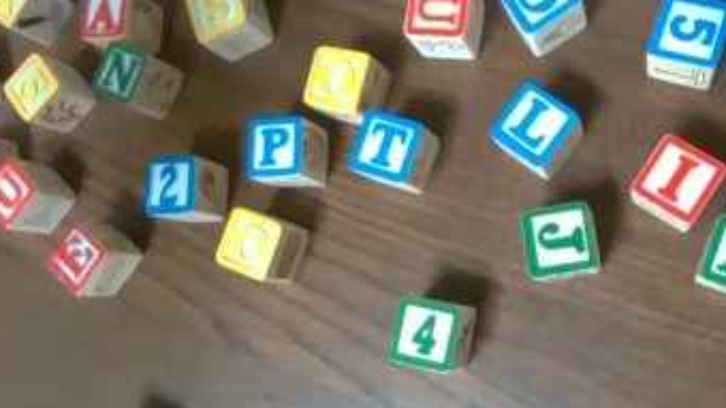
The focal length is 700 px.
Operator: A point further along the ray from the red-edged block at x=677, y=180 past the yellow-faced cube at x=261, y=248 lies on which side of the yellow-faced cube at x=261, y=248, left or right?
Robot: Left
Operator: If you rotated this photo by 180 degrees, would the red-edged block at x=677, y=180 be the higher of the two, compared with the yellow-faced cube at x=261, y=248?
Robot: No
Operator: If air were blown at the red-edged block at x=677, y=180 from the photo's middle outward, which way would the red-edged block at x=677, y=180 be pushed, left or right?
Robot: Right
